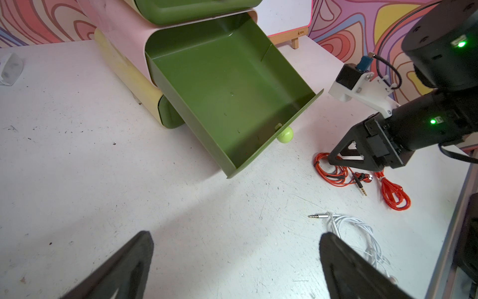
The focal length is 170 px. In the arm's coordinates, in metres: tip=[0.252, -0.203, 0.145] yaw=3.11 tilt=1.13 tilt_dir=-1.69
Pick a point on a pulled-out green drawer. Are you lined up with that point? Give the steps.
Pulled-out green drawer: pixel (229, 83)
Where the gripper would land if lowered straight down: (218, 263)
Gap right in the picture ≈ -0.006 m (measured parallel to the ground, though from here the point appears right of the landing spot)
Gap up in the picture ≈ 0.223 m
Picture right, in the arm's axes = (cos(yaw), sin(yaw)) = (cos(3.11), sin(3.11)) = (-1.000, 0.032)
Picture up, in the arm's axes = (-sin(yaw), cos(yaw)) = (-0.032, -1.000)
Move = gap right · picture right + gap up · picture up = -0.006 · (-1.000, 0.032) + 0.223 · (-0.032, -1.000) = (-0.001, -0.223) m
Goal = tip + move = (0.252, -0.203) + (-0.001, -0.223) = (0.251, -0.426) m
Length of the move = √((-0.001)² + (-0.223)²) = 0.223 m
Lined up (within 0.02 m)? 0.223 ≥ 0.02, so no
